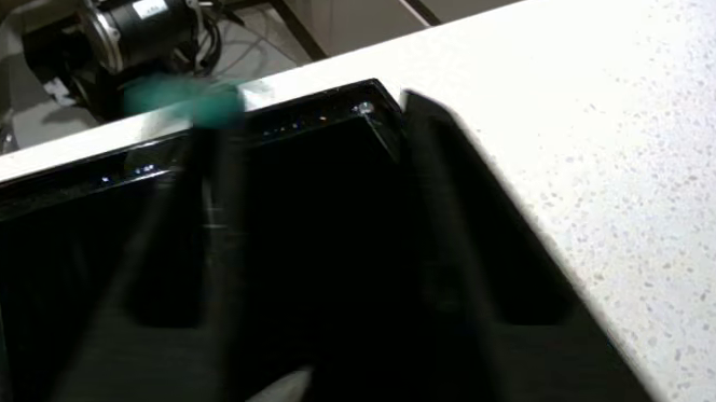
the spot at (647, 190) depth from viewpoint = 0.406 meters
range to the spot at (17, 105) = 1.234 meters
sensor-to-spot at (613, 79) distance = 0.463 meters
